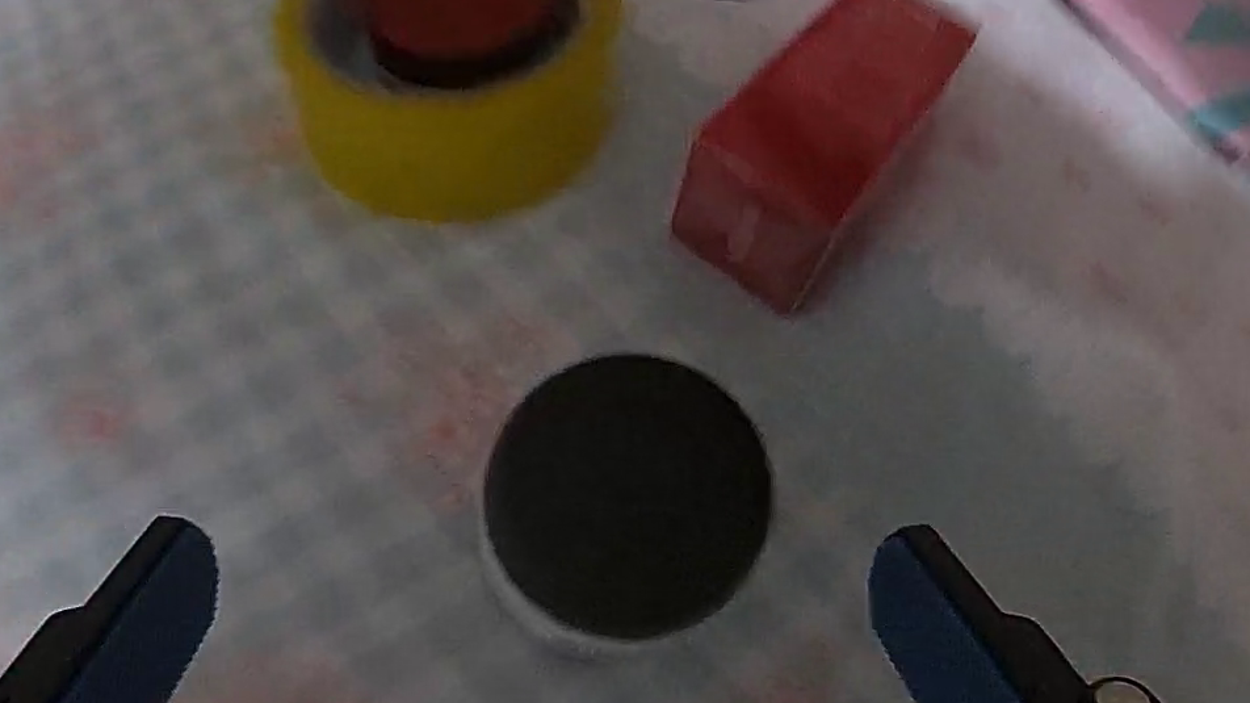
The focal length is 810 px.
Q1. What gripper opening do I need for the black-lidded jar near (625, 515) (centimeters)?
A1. About 5.3 cm.

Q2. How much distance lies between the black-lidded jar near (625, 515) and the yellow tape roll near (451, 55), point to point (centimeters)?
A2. About 12.3 cm.

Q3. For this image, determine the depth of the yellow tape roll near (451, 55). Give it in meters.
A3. About 0.198 m.

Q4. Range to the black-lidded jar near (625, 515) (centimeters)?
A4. About 13.9 cm.

